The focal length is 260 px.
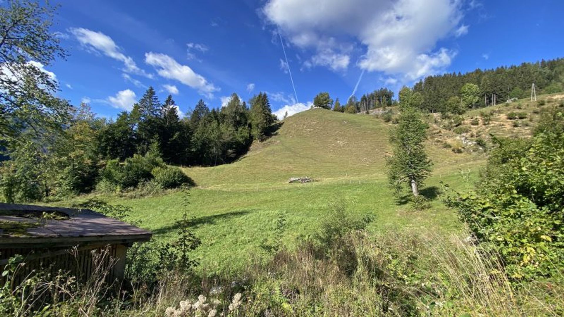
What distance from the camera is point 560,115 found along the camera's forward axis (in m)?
5.13

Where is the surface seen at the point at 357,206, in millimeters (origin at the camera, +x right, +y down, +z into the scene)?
(6089, 3851, 20672)

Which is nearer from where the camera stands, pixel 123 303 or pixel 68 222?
pixel 123 303

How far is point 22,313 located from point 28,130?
39.3 ft

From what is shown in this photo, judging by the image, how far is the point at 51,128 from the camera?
39.0 ft

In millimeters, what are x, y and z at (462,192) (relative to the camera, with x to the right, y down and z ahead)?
(4419, 822, 6301)

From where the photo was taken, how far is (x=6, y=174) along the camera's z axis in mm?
13492

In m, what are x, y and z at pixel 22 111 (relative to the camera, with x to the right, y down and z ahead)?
(-10.84, -1.98, 10.77)

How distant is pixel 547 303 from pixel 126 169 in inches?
1723

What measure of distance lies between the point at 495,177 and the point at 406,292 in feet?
20.4

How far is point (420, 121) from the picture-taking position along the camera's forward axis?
20.1 meters

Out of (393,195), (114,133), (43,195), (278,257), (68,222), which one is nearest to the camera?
(68,222)

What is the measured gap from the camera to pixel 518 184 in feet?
17.8

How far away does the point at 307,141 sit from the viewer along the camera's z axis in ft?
227

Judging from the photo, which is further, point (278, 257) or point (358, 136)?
point (358, 136)

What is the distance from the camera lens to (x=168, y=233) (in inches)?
660

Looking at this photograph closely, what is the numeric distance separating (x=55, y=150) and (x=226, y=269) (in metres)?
10.4

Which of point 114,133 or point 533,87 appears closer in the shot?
point 114,133

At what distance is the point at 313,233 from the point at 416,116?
1305 cm

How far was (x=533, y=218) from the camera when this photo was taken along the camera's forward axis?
4387mm

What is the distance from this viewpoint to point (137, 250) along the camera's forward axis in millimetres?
8414

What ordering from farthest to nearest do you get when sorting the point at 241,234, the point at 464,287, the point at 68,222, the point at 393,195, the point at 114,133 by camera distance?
the point at 114,133
the point at 393,195
the point at 241,234
the point at 68,222
the point at 464,287

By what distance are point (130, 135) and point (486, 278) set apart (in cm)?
6997
